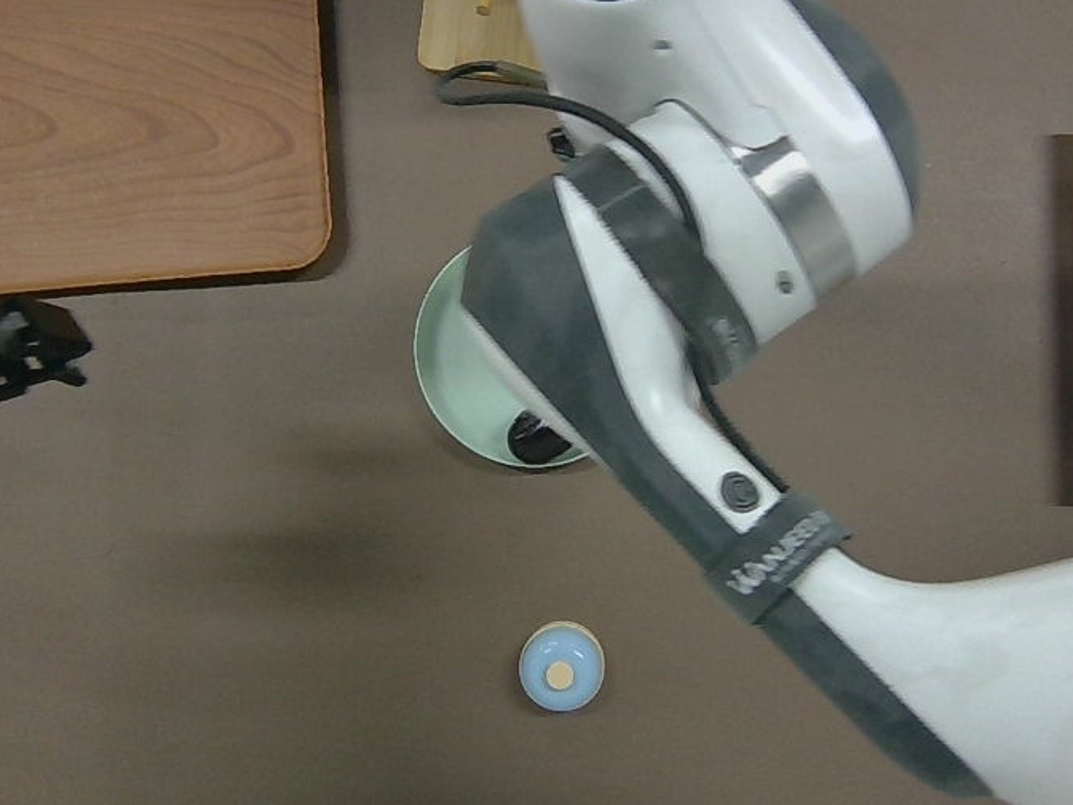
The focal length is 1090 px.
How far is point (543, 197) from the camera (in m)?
0.401
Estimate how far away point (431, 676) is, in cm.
83.0
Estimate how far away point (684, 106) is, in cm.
40.0
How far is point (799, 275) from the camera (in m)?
0.384
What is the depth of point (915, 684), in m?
0.341
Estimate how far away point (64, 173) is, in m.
0.852
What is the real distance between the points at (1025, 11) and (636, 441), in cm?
67.2
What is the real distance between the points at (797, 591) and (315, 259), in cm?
59.2
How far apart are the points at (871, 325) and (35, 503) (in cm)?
66.1
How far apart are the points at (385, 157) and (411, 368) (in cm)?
17.2
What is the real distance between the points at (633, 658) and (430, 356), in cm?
28.0
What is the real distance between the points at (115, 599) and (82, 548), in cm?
4.9
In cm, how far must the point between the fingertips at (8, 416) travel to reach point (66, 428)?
19.0
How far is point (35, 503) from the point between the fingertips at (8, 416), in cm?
21.1
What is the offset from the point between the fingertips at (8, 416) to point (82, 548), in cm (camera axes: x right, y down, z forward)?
-3.8, 11.4, 17.3
